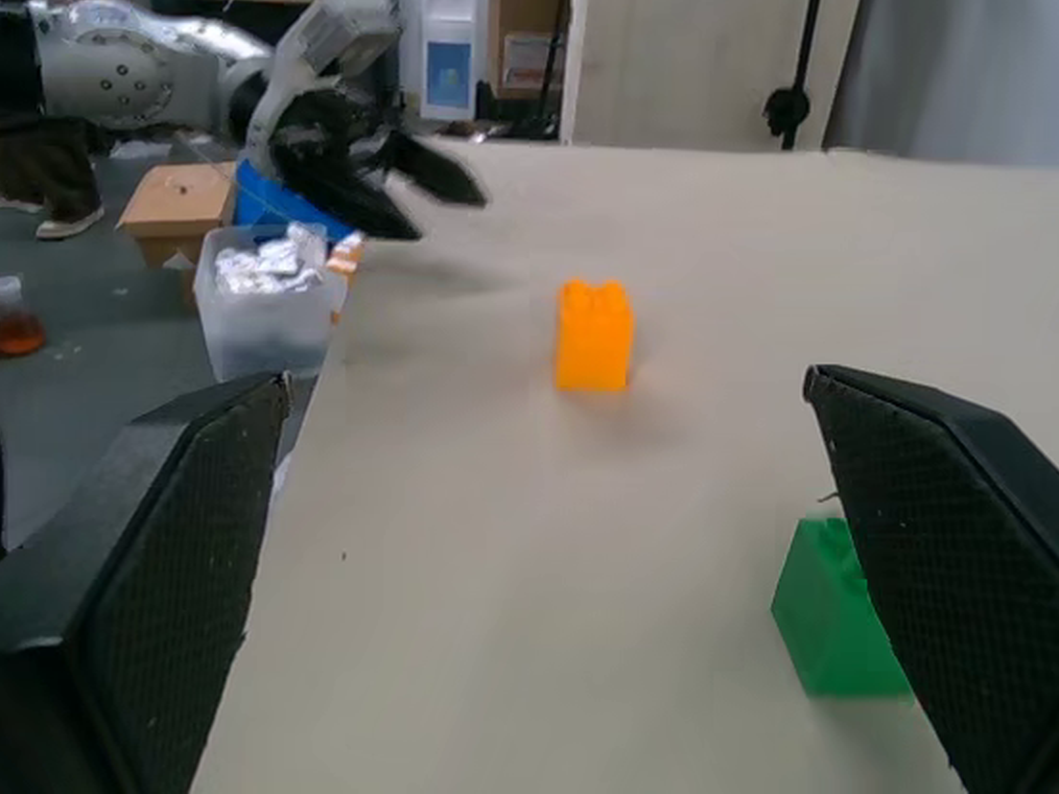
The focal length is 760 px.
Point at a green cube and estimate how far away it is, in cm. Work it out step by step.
Pixel: (833, 635)
Edges: (795, 532), (858, 695)
Apparent size = sqrt((858 - 795)^2 + (695 - 532)^2) = 175 px
Physical size ≈ 4.7 cm
Depth = focal length * physical size / apparent size = 760 * 4.7 / 175 = 20.4 cm
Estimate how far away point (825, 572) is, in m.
0.20
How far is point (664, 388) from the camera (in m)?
0.35
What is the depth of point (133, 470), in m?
0.07
